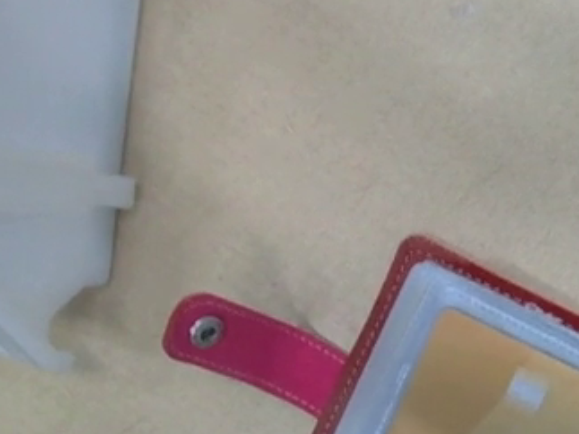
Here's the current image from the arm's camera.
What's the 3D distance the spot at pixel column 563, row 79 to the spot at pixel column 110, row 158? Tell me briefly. Just about 0.147 meters.
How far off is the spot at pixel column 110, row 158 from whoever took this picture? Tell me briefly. Close to 0.268 meters.
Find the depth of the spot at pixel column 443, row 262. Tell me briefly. The camera is 0.211 meters from the spot at pixel column 443, row 262.
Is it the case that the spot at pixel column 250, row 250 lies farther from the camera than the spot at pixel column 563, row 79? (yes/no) Yes.
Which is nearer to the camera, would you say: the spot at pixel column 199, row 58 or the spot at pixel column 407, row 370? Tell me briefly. The spot at pixel column 407, row 370 is the nearer one.
